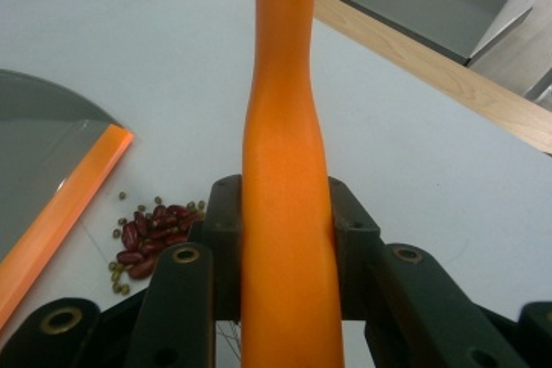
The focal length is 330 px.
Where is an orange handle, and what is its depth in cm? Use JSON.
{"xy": [290, 318], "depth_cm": 6.9}
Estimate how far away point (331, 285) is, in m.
0.074
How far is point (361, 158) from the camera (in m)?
0.243
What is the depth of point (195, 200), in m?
0.208
